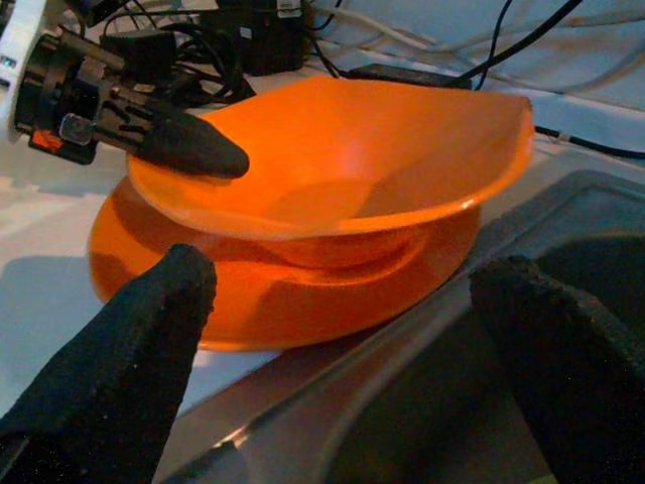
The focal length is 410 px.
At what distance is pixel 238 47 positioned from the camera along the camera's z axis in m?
0.534

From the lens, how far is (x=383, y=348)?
16.9cm

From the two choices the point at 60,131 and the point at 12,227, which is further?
the point at 12,227

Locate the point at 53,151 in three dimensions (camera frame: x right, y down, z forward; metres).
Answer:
(-0.129, -0.040, 0.191)

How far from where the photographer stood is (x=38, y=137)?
0.611 ft

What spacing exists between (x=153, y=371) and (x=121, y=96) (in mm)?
166

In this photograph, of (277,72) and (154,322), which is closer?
(154,322)

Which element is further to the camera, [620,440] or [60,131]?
[60,131]

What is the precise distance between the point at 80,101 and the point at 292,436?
6.87 inches

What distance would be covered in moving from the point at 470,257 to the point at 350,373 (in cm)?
10.5

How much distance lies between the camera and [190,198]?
209mm

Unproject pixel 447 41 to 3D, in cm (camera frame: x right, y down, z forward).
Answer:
(13.8, -21.3, 43.8)

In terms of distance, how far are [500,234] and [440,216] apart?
0.457 feet

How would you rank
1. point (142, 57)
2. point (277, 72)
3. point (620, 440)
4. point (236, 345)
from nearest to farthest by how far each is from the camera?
point (620, 440) → point (236, 345) → point (142, 57) → point (277, 72)

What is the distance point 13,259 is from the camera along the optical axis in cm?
22.2

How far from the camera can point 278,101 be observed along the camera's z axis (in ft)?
0.889

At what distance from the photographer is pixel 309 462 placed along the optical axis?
133mm

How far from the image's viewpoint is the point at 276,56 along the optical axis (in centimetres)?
54.9

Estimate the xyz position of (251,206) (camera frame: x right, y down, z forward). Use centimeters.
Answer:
(-4.3, -1.8, 24.1)

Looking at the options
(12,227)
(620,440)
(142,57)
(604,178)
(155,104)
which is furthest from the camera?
(142,57)

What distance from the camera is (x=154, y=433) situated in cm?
6.9

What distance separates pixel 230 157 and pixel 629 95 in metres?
0.346

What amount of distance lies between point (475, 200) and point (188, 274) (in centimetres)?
9.5
